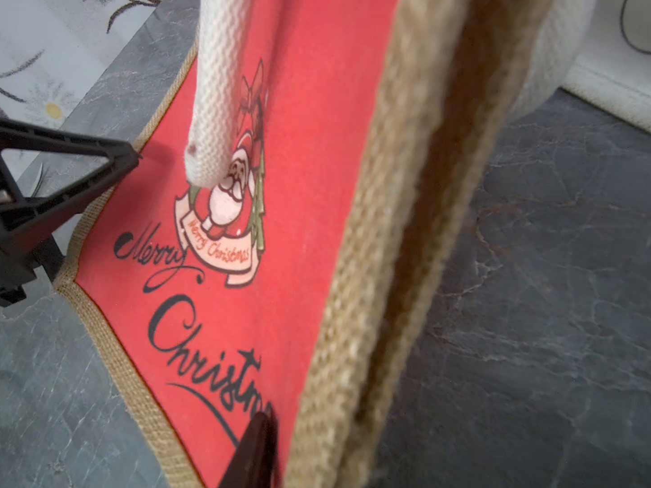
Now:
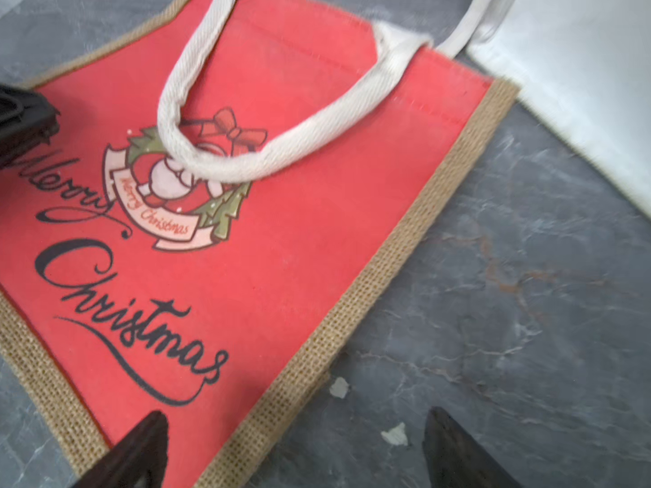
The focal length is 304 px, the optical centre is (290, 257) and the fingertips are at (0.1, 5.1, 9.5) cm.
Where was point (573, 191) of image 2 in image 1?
[537, 117]
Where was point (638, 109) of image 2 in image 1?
[589, 12]
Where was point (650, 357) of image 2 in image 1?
[638, 272]
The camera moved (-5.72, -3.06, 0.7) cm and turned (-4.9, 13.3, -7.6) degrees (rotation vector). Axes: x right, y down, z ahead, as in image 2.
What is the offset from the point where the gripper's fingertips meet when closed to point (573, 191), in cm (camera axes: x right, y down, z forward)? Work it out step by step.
Same point in image 1: (537, 117)
Lens distortion: small
Corrected for the turn = (537, 117) rotated by (4.9, -13.3, 7.6) degrees = (458, 134)
Disparity in x = 458 - 573 = -115 px
Pixels from centre = 458 - 290 = 168 px
Depth = (focal length * move right - pixels from centre * move ahead) / disparity = (304 * (-5.72) - 168 * 0.7) / (-115) = (-1738.88 - 117.6) / (-115) = -1856.48 / (-115) = 16.1 cm
Right of the camera ≈ 15.0 cm
Down from the camera ≈ -3.3 cm
Offset = (right, down, depth) - fingertips = (15.0, -3.3, 16.1) - (0.1, 5.1, 9.5) = (14.9, -8.4, 6.6) cm
Between the fingers? no
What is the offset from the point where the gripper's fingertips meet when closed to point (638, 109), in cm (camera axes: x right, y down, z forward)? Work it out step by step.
Same point in image 1: (589, 12)
Lens distortion: small
Corrected for the turn = (589, 12) rotated by (4.9, -13.3, 7.6) degrees = (513, 51)
Disparity in x = 513 - 638 = -125 px
Pixels from centre = 513 - 290 = 223 px
Depth = (focal length * move right - pixels from centre * move ahead) / disparity = (304 * (-5.72) - 223 * 0.7) / (-125) = (-1738.88 - 156.1) / (-125) = -1894.98 / (-125) = 15.2 cm
Right of the camera ≈ 17.5 cm
Down from the camera ≈ -6.9 cm
Offset = (right, down, depth) - fingertips = (17.5, -6.9, 15.2) - (0.1, 5.1, 9.5) = (17.4, -12.0, 5.7) cm
Between the fingers? no
